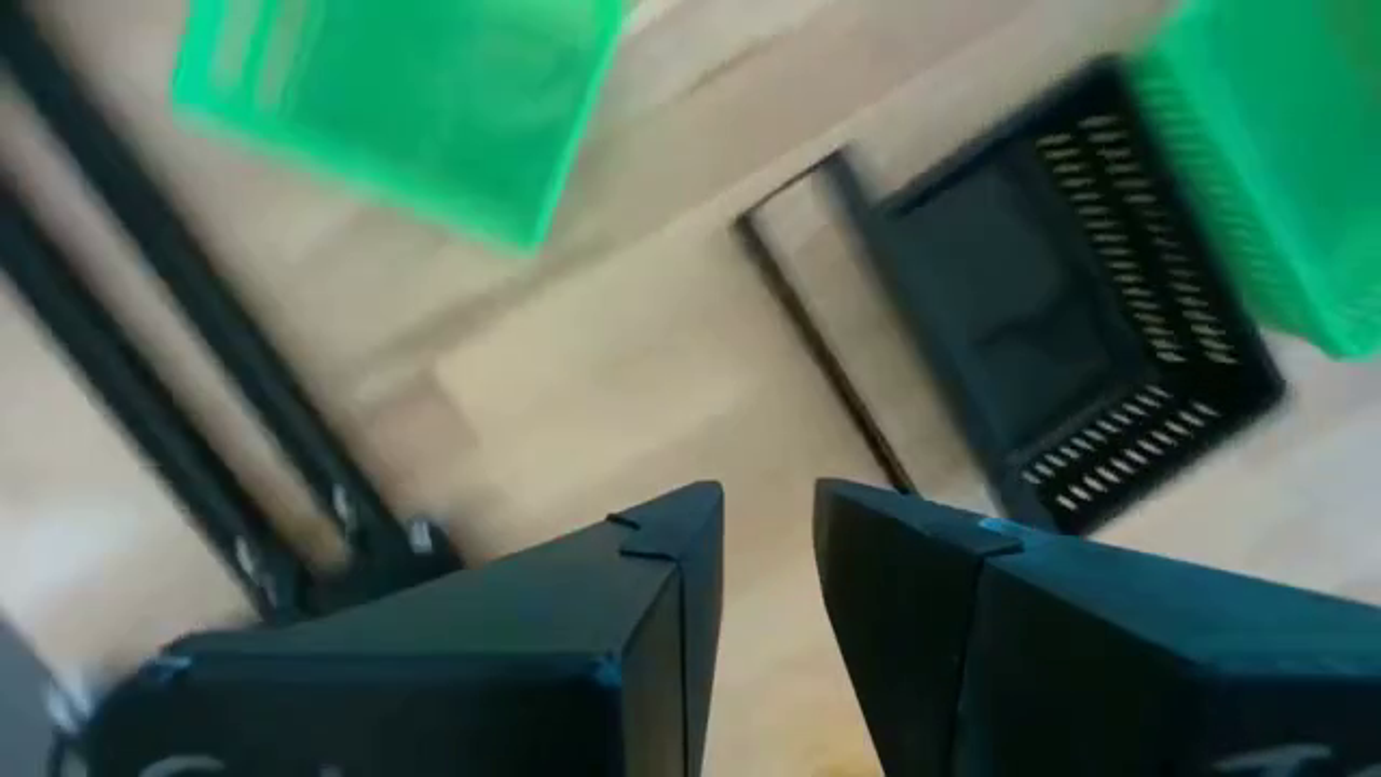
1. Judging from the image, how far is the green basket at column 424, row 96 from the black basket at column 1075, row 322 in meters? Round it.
The segment joining the green basket at column 424, row 96 and the black basket at column 1075, row 322 has a length of 0.33 meters.
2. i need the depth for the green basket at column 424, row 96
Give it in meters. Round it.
The green basket at column 424, row 96 has a depth from the camera of 0.32 meters.
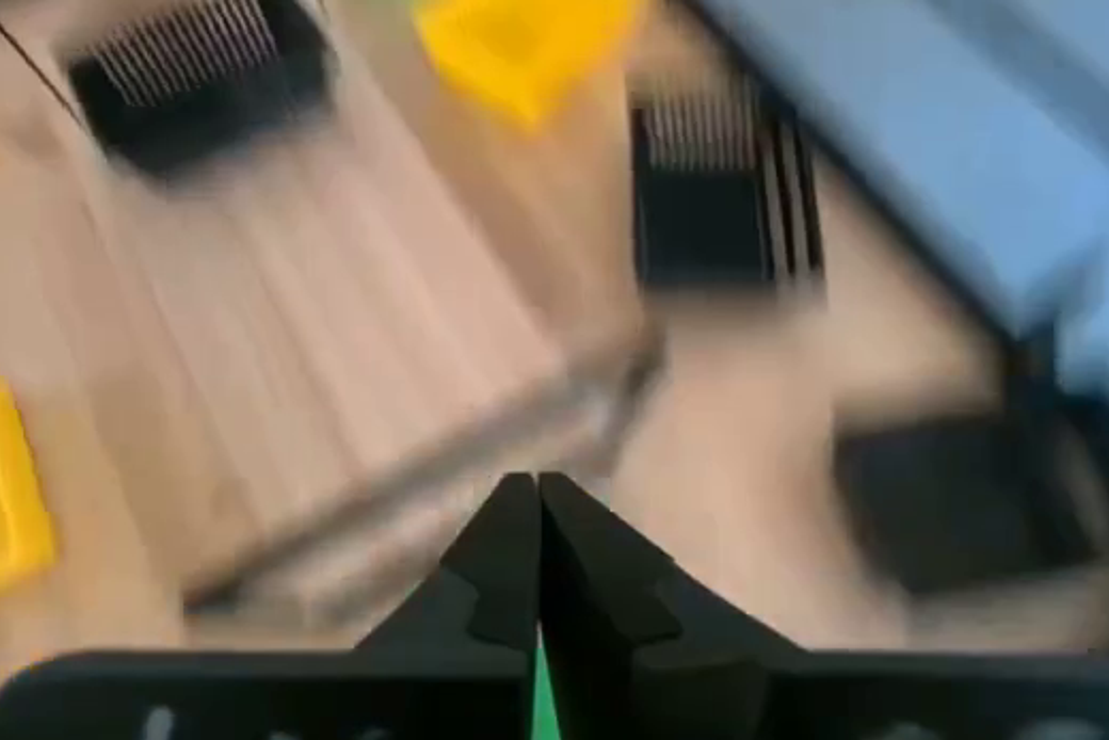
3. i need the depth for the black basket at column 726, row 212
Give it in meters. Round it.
The black basket at column 726, row 212 has a depth from the camera of 0.46 meters.
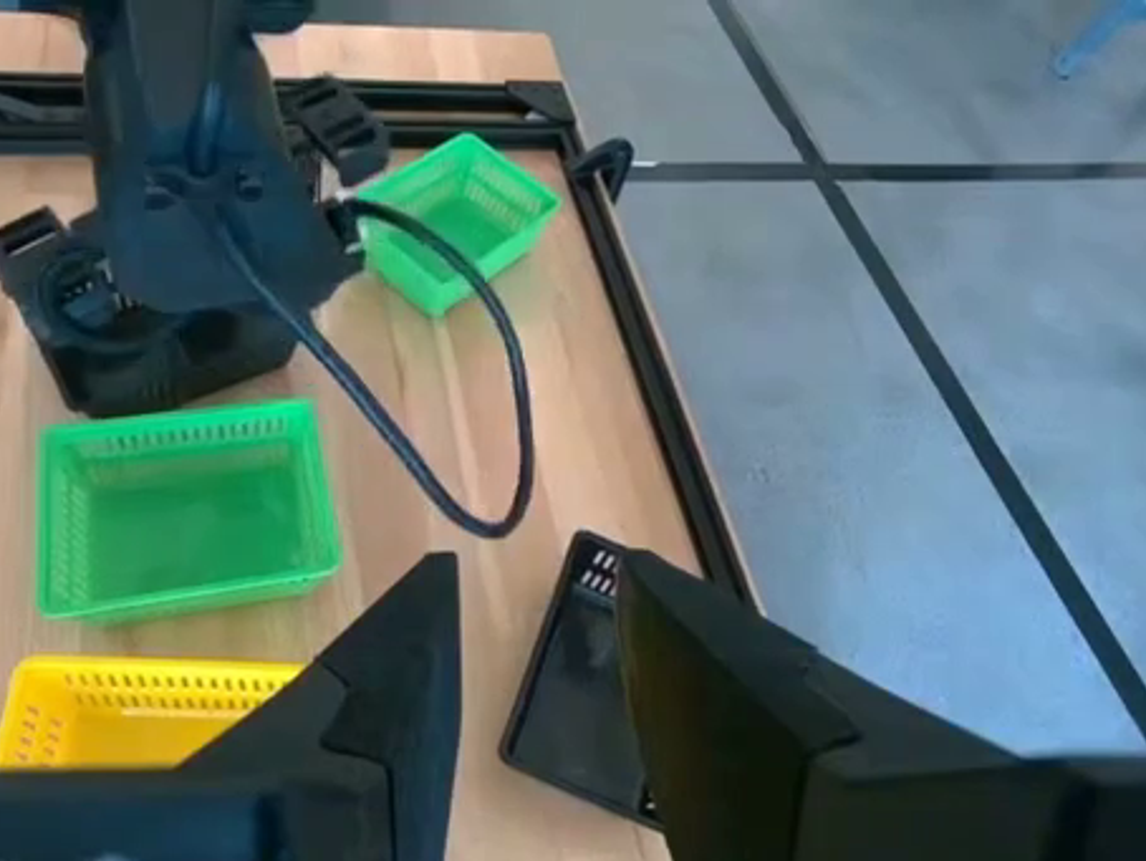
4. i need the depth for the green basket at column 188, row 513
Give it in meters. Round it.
The green basket at column 188, row 513 has a depth from the camera of 0.53 meters.
